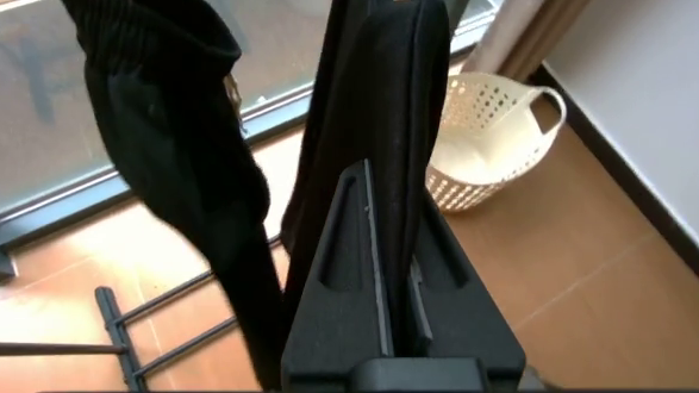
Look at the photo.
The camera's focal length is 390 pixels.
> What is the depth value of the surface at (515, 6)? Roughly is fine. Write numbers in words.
One hundred sixteen centimetres
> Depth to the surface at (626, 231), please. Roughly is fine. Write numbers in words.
One hundred forty-two centimetres
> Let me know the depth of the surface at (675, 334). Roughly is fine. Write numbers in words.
One hundred twenty-seven centimetres
